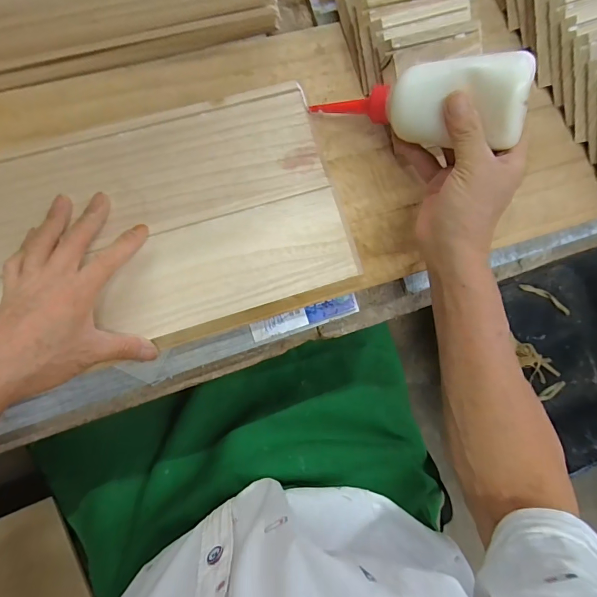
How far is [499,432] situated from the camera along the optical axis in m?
0.288

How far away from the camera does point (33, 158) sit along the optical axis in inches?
13.12

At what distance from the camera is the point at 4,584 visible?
537 millimetres

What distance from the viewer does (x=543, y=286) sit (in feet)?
3.711

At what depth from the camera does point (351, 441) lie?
0.403 meters

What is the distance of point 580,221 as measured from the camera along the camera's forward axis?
39.2 centimetres

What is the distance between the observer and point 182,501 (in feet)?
1.232

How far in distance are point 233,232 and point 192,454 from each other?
238 mm

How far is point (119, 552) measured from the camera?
0.377m

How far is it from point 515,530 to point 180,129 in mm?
398

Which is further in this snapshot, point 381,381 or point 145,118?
point 381,381

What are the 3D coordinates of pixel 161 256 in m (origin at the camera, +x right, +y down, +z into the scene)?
(-0.119, -0.037, 0.336)

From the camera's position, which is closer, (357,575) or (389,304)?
(357,575)

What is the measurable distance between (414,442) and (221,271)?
0.290 m

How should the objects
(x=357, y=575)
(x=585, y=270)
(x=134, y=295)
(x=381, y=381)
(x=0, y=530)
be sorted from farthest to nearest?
(x=585, y=270), (x=0, y=530), (x=381, y=381), (x=134, y=295), (x=357, y=575)

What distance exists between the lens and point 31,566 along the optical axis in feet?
1.820

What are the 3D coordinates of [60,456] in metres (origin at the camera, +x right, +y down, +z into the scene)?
(-0.268, 0.177, 0.436)

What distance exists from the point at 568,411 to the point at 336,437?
0.912 metres

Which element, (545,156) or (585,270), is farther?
(585,270)

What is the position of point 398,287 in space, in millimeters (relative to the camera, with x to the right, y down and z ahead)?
(99, -11, 384)

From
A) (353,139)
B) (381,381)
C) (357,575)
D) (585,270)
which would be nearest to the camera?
(357,575)

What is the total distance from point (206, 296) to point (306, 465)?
198 mm

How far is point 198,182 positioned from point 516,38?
1.177ft
